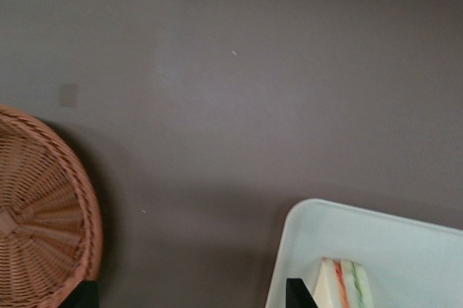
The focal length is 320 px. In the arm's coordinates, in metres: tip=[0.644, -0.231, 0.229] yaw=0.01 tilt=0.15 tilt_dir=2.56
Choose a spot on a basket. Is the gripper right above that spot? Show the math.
Basket: pixel (14, 227)
Going straight down, the gripper lands at: (226, 194)
Gap right in the image ≈ -0.271 m
Gap up in the image ≈ -0.043 m
Image right, in the arm's axes = (cos(yaw), sin(yaw)) = (cos(0.01), sin(0.01)) = (1.000, 0.010)
Image up, in the arm's axes = (-sin(yaw), cos(yaw)) = (-0.010, 1.000)
Move = gap right · image right + gap up · image up = -0.271 · (1.000, 0.010) + (-0.043) · (-0.010, 1.000) = (-0.271, -0.046) m
New position = tip + move = (0.644, -0.231) + (-0.271, -0.046) = (0.373, -0.277) m
Distance to move = √((-0.271)² + (-0.046)²) = 0.275 m
Lined up (within 0.02 m)? 0.275 ≥ 0.02, so no
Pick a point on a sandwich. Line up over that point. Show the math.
Sandwich: pixel (347, 290)
Going straight down, the gripper lands at: (226, 194)
Gap right in the image ≈ 0.138 m
Gap up in the image ≈ -0.102 m
Image right, in the arm's axes = (cos(yaw), sin(yaw)) = (cos(0.01), sin(0.01)) = (1.000, 0.010)
Image up, in the arm's axes = (-sin(yaw), cos(yaw)) = (-0.010, 1.000)
Move = gap right · image right + gap up · image up = 0.138 · (1.000, 0.010) + (-0.102) · (-0.010, 1.000) = (0.139, -0.101) m
New position = tip + move = (0.644, -0.231) + (0.139, -0.101) = (0.783, -0.332) m
Distance to move = √(0.139² + (-0.101)²) = 0.172 m
Lined up to begin with (within 0.02 m)? 0.172 ≥ 0.02, so no
